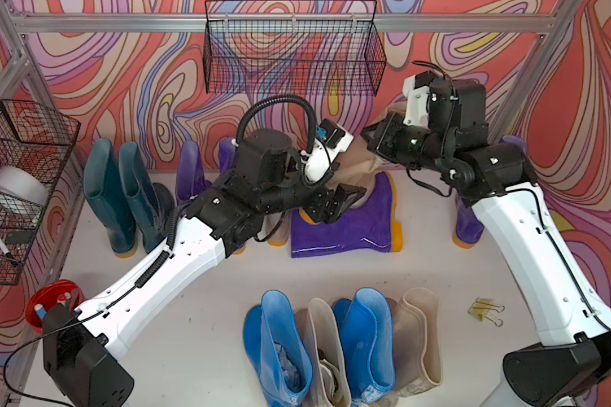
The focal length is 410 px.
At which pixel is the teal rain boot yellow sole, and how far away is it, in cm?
(107, 199), 83.4 cm
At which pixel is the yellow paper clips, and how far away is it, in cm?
(477, 310), 93.5 cm
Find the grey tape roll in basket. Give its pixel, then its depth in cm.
(11, 186), 74.5 cm
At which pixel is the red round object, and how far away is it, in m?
(47, 296), 0.823 m
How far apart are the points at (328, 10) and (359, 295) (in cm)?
63.7
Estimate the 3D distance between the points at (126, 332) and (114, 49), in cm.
76.2
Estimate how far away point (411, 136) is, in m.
0.614
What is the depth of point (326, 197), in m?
0.600
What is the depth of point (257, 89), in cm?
107.3
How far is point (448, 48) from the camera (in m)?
0.989
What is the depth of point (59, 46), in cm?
95.7
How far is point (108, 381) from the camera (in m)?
0.438
